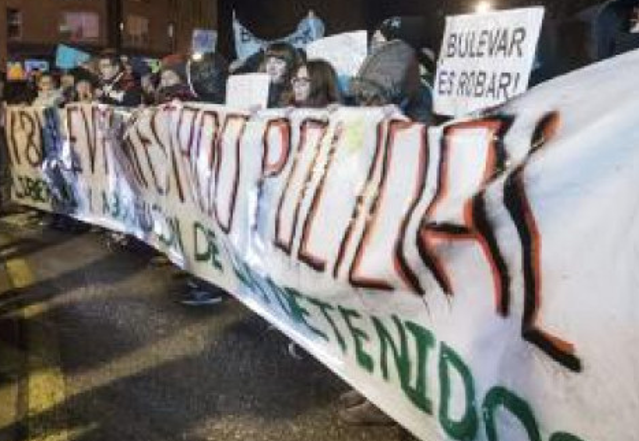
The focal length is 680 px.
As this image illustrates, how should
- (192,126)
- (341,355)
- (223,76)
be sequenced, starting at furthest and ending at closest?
1. (223,76)
2. (192,126)
3. (341,355)

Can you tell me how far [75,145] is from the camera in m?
7.00

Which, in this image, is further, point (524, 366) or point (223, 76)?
point (223, 76)

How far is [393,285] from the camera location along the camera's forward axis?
2641 mm

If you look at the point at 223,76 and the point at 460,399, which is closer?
the point at 460,399

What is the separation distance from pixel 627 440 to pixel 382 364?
3.95ft

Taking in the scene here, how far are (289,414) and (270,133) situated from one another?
4.99ft

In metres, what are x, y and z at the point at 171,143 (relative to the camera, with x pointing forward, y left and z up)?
(4.96, 1.10, 0.57)

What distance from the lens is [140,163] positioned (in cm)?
560

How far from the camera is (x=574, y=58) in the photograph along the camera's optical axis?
6410 millimetres

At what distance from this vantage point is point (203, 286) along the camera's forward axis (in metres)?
5.24

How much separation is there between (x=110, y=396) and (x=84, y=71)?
8602 millimetres

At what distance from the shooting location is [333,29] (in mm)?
45841

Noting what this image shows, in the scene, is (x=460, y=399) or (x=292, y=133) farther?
(x=292, y=133)

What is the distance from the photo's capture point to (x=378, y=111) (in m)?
3.05

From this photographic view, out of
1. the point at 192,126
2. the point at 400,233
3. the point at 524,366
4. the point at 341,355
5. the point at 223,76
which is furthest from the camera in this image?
the point at 223,76

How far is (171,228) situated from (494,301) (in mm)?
3440

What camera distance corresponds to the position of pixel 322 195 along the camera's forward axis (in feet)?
10.6

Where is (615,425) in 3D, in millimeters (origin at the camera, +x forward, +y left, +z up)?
(1763, -737, -515)

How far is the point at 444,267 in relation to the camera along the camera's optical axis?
7.79 feet

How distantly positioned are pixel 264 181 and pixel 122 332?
156cm

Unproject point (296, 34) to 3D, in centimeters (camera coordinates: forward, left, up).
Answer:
(1036, 37, 282)

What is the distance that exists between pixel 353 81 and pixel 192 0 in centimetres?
5531
